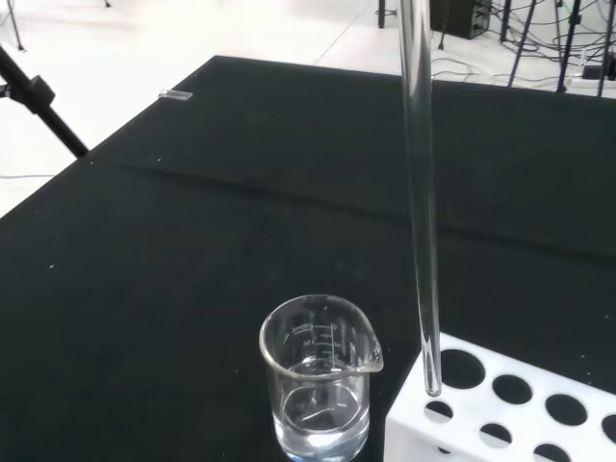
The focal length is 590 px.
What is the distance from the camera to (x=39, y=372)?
0.462 metres

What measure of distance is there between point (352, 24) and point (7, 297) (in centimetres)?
279.2

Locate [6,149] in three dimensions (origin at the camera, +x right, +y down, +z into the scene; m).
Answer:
(-1.167, -0.316, 2.277)

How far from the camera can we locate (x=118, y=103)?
2.469 meters

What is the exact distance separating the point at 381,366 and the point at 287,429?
8.1 centimetres

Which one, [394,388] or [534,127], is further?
[534,127]

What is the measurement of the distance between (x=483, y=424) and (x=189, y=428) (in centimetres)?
20.9

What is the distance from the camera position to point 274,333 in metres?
0.367

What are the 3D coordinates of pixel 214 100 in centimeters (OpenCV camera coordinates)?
(-13.5, -18.4, 82.1)

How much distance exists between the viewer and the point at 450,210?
23.60 inches

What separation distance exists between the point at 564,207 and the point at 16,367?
20.43 inches

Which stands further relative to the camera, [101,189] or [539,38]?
[539,38]

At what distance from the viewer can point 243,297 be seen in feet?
1.689

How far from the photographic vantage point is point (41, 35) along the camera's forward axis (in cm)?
314.6

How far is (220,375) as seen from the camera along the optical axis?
0.450 meters

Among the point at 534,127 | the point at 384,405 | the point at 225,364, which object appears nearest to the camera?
the point at 384,405

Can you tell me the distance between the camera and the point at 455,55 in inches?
106.26

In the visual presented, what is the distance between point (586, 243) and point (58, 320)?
47.8cm

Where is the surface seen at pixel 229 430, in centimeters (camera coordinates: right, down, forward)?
(-5.7, 13.9, 41.3)

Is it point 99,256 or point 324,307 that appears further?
point 99,256

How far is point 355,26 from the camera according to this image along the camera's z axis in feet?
9.872

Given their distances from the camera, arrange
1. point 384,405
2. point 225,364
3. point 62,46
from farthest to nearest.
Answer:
point 62,46 > point 225,364 > point 384,405

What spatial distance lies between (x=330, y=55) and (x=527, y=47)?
2.924ft
